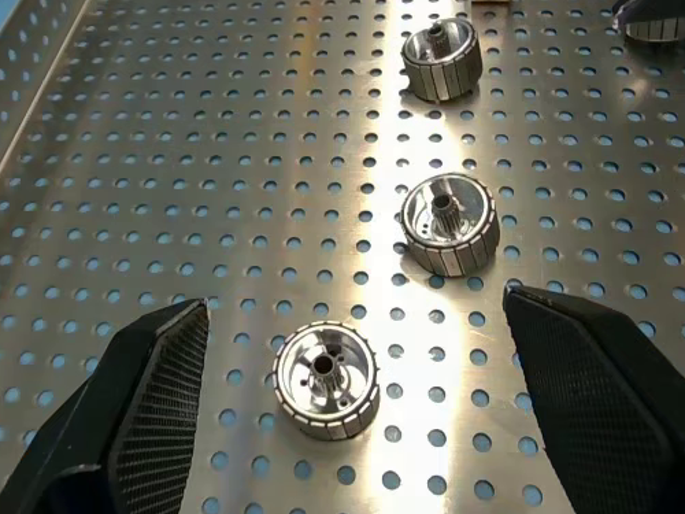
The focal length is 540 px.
> How far from the camera would you say the spot at (678, 418) is, in cm?
6.5
> Verify: the spot at (108, 172) has smaller depth from the camera than the spot at (589, 507). True or false?
False
> Find the depth of the spot at (571, 209). Measure in cm.
24.6
> Tell me the distance from the viewpoint to the spot at (163, 488). Measure in cm.
7.5
> Taking depth into account, what's the distance between the spot at (163, 488) and the spot at (555, 331), in cm?
6.4
> Let me know the depth of the spot at (555, 331). Measure in cm.
8.8
